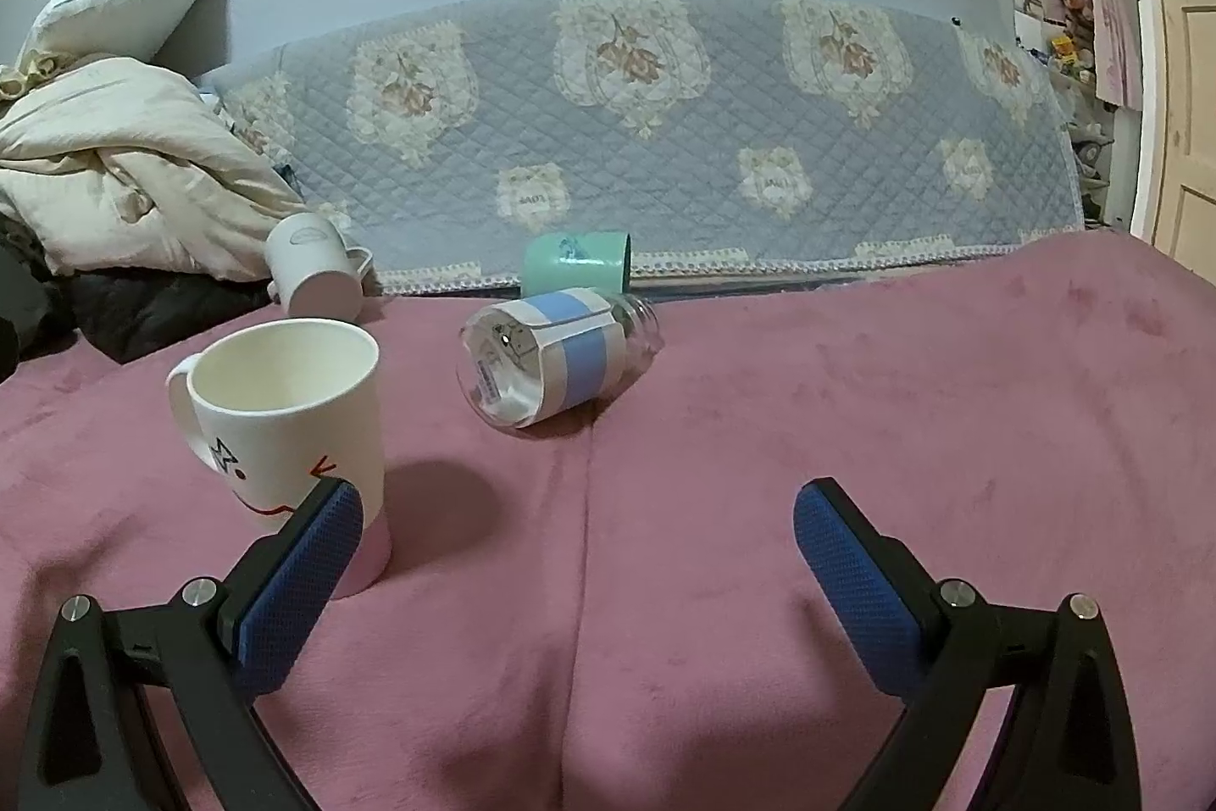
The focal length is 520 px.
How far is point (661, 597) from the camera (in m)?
0.194
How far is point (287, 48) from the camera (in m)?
0.629
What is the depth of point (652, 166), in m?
0.595
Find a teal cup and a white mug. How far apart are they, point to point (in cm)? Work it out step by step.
Teal cup: pixel (578, 259), depth ≈ 43.3 cm
White mug: pixel (313, 268), depth ≈ 40.9 cm
Difference in the image plane ≈ 23.0 cm
Depth difference = 43.3 - 40.9 = 2.4 cm
Total distance = √(difference in the image plane² + depth difference²) = √(23.0² + 2.4²) = 23.1 cm
